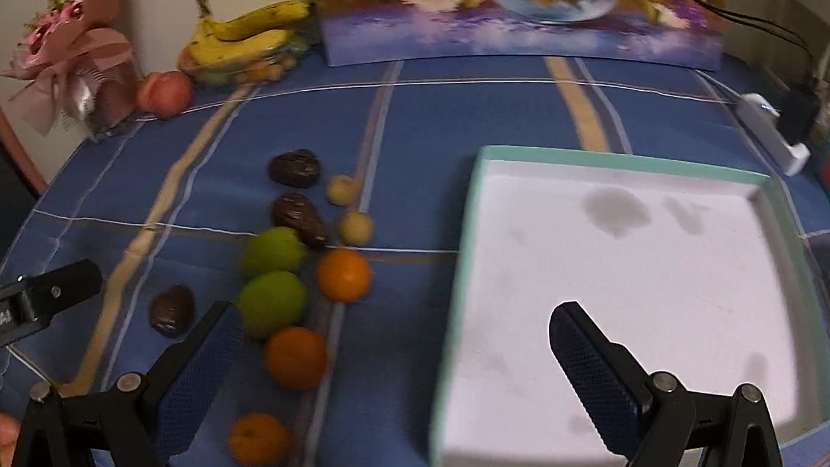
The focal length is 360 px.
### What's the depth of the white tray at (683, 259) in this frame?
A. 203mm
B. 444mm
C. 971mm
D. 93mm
A

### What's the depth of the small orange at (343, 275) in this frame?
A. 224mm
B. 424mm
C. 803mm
A

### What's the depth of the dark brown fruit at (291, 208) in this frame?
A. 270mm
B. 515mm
A

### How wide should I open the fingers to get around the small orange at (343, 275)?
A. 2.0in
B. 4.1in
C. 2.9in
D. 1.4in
D

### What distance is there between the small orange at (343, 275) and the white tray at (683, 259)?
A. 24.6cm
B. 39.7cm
A

